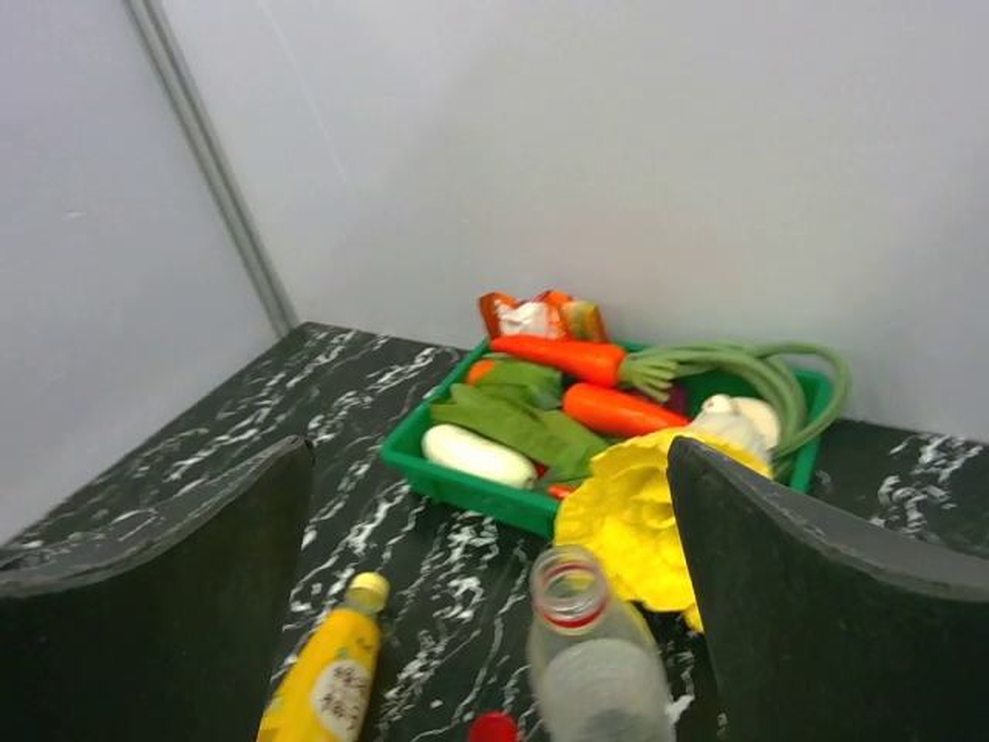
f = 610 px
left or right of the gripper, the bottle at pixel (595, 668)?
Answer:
right
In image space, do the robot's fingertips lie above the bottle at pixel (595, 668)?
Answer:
yes
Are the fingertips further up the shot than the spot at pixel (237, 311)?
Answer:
no
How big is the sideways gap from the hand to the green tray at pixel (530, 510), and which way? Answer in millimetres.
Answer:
right 29 millimetres
